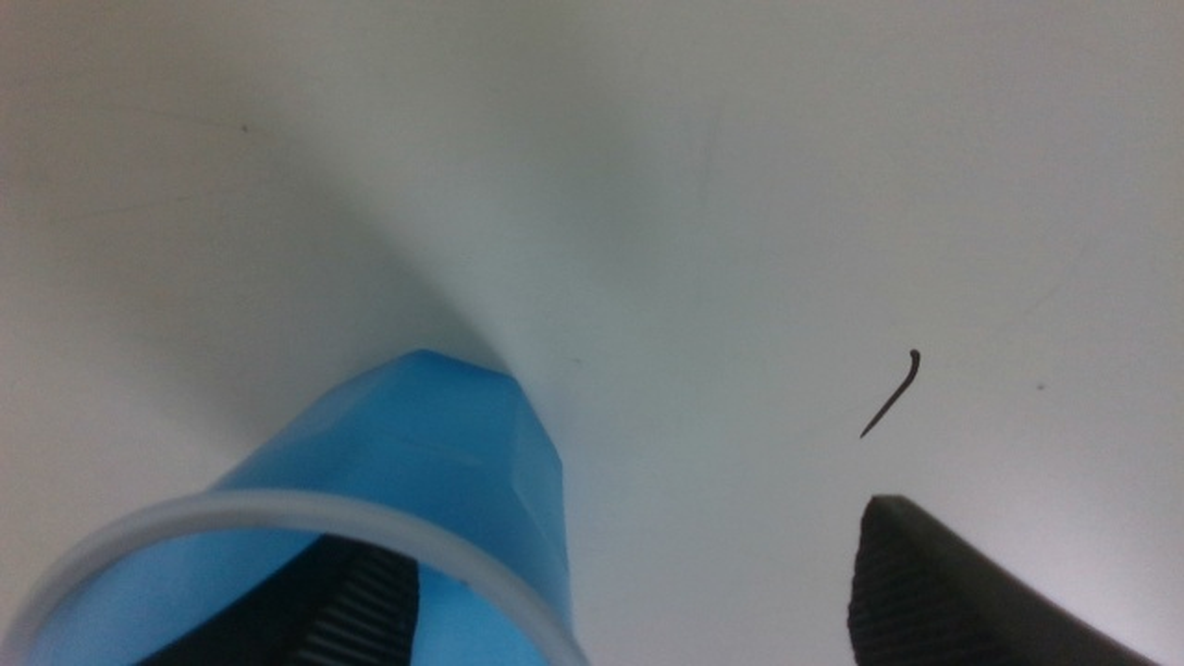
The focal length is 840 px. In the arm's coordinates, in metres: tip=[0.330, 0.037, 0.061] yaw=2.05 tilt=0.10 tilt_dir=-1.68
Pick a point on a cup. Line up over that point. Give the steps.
Cup: pixel (415, 481)
Spot straight below the gripper: (647, 403)
Error right in the picture ~ -0.037 m
Error up in the picture ~ 0.000 m
Picture right, in the arm's axes = (cos(yaw), sin(yaw)) = (cos(2.05), sin(2.05)) = (-0.461, 0.887)
Picture up, in the arm's axes = (-sin(yaw), cos(yaw)) = (-0.887, -0.461)
Move = error right * picture right + error up * picture up = -0.037 * (-0.461, 0.887) + 0.000 * (-0.887, -0.461) = (0.017, -0.033) m
Target = tip + move = (0.330, 0.037) + (0.017, -0.033) = (0.347, 0.004) m
Length of the move = sqrt(0.017**2 + (-0.033)**2) = 0.037 m
Already lined up (within 0.02 m)? 0.037 >= 0.02, so no
